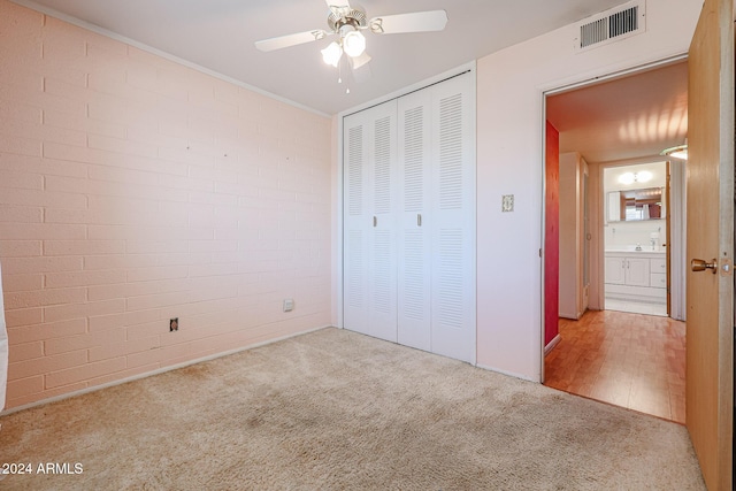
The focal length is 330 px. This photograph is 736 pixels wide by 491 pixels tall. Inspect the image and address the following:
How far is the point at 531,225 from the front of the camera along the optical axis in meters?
2.41

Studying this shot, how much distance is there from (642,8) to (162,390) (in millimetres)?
3929

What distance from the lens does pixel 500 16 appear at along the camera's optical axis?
2146 mm

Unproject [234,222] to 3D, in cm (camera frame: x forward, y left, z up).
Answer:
(304, 124, 21)

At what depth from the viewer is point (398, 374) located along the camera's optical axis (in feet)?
8.41

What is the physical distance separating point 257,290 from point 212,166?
1.22m

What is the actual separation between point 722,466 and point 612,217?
22.0ft

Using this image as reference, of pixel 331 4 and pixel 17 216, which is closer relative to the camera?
pixel 331 4

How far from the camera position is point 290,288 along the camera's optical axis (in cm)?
351

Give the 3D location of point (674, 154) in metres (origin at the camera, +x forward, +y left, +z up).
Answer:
(3.69, -3.46, 1.02)

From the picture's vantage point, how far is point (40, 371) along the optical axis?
2.08m

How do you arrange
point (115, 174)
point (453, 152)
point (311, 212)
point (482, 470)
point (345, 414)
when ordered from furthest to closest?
point (311, 212)
point (453, 152)
point (115, 174)
point (345, 414)
point (482, 470)

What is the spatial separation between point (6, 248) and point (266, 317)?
1895mm

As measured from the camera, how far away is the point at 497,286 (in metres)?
2.60

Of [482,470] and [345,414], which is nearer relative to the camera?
[482,470]

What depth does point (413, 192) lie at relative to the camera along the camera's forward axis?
3.17m

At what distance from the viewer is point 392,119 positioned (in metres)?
3.32

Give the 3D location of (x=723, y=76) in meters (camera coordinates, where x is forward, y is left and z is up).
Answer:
(1.20, -1.31, 0.62)

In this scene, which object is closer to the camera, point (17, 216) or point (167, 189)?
point (17, 216)

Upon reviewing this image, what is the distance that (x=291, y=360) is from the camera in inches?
112

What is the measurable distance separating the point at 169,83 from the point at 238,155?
2.43 ft

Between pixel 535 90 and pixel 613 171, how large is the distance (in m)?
5.53

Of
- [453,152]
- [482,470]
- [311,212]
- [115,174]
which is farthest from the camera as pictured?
[311,212]
